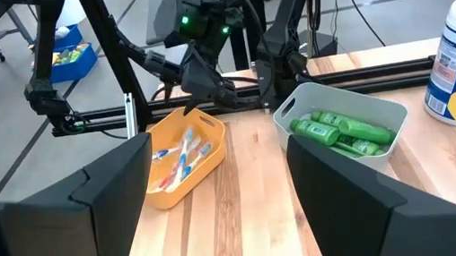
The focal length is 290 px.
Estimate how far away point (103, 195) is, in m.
0.064
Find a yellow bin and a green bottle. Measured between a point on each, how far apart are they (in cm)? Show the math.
Yellow bin: pixel (167, 132), depth ≈ 63.7 cm
Green bottle: pixel (324, 133), depth ≈ 53.2 cm
Gap across the image ≈ 29.8 cm
Depth gap = 63.7 - 53.2 = 10.5 cm
Distance = √(gap across the image² + depth gap²) = √(29.8² + 10.5²) = 31.6 cm
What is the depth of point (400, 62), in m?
0.678
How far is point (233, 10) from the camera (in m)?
0.483
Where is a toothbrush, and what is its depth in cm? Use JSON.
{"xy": [206, 148], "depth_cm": 61.8}
